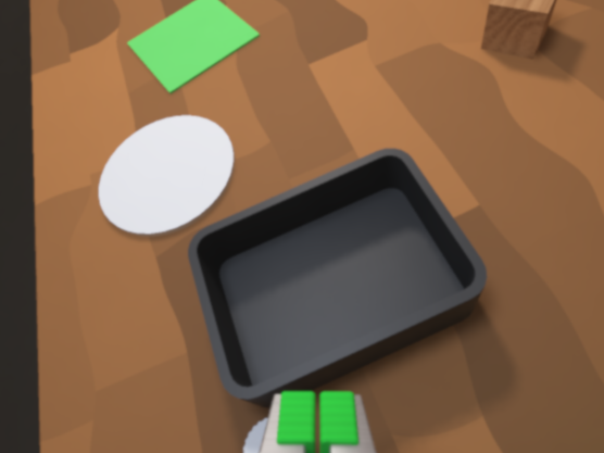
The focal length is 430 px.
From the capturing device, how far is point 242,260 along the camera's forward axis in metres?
0.25

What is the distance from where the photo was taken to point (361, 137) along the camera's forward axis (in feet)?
0.91

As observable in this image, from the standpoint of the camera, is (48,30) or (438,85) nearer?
(438,85)

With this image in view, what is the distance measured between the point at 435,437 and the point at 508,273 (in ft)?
0.29

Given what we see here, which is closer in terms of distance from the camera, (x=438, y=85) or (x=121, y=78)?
(x=438, y=85)

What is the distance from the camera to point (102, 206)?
29.0 centimetres

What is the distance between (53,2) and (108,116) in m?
0.20

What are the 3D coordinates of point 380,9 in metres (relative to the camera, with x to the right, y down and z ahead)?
(0.062, -0.170, 0.333)

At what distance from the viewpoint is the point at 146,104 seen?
0.34m

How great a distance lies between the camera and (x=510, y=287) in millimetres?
216

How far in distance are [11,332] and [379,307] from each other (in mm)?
1288

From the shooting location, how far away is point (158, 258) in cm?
26.7

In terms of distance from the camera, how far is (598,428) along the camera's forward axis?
7.15 inches

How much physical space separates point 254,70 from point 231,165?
9.2 cm

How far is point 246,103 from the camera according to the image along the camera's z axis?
0.31m

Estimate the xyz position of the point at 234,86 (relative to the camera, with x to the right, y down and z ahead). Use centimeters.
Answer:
(-5.1, -10.6, 32.5)

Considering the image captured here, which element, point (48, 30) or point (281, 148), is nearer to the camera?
point (281, 148)
